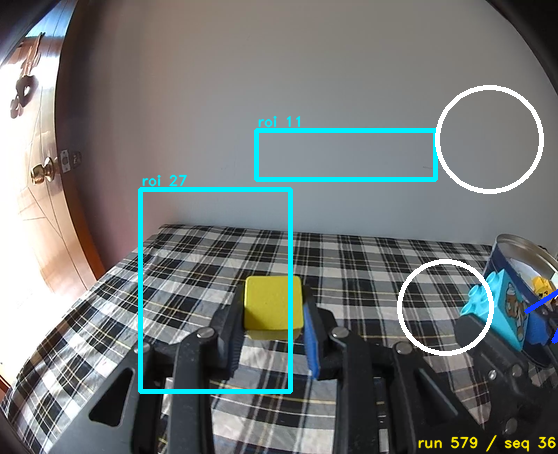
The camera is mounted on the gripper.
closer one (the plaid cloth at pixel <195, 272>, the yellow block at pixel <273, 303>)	the yellow block
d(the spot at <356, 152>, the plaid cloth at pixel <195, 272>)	30.6 centimetres
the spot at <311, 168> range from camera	33.4 centimetres
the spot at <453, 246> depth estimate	31.1 centimetres
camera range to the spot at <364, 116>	27.5 centimetres
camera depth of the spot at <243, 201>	38.4 centimetres
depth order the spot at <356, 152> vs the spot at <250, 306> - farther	the spot at <356, 152>
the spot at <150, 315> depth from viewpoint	20.8 centimetres
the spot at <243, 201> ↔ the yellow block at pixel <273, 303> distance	30.6 centimetres
